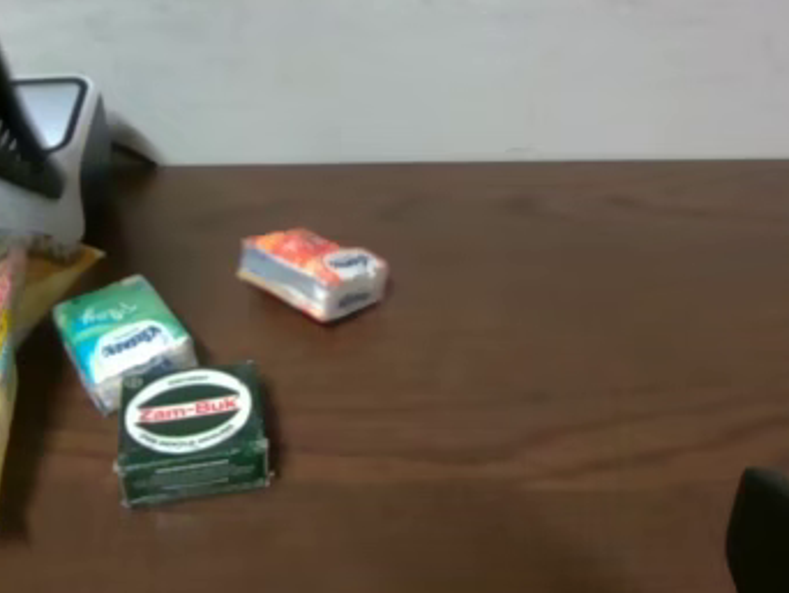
the round label seen at (188, 411) width estimate: 2 in
